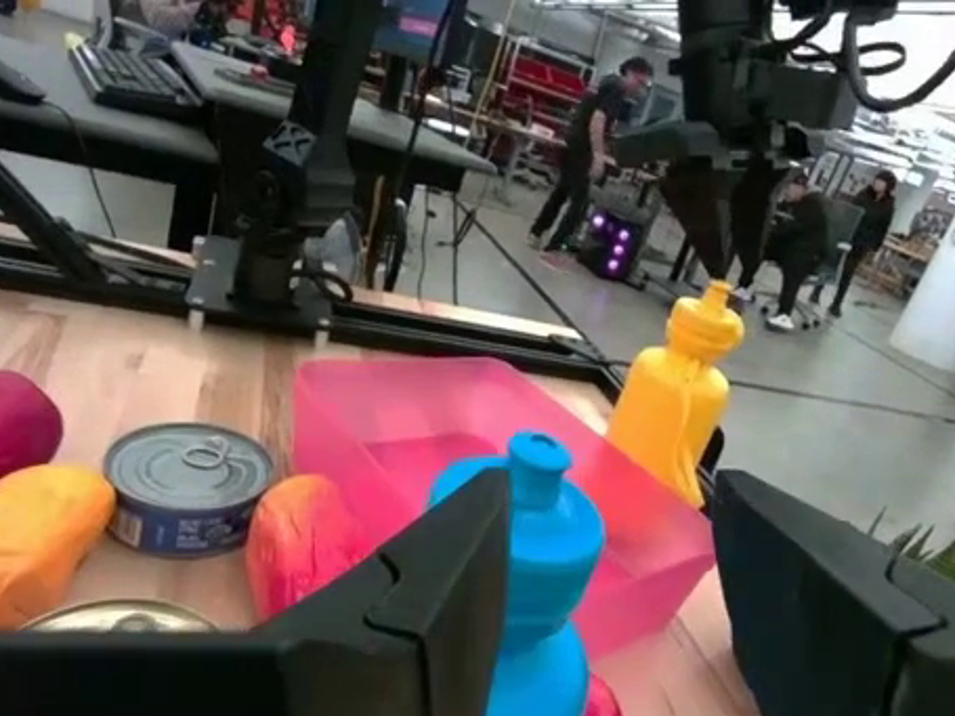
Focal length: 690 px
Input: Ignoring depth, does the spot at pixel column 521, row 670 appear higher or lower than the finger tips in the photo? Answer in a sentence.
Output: The spot at pixel column 521, row 670 is lower in the photo.
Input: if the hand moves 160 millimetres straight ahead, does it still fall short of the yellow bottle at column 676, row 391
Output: yes
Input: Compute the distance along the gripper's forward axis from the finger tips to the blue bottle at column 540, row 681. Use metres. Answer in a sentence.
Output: Only counting the approach direction, the blue bottle at column 540, row 681 is forward of the fingertip plane by 0.041 metres.
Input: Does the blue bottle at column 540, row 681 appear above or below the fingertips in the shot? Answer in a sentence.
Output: In the shot, the blue bottle at column 540, row 681 is below the fingertips.
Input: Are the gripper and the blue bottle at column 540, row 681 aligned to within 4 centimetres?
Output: no
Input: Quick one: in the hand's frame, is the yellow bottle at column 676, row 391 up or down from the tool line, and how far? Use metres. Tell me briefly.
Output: It's 0.112 metres down.
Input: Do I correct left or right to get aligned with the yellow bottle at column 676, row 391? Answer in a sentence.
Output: From the hand's current position, the yellow bottle at column 676, row 391 is to the right.
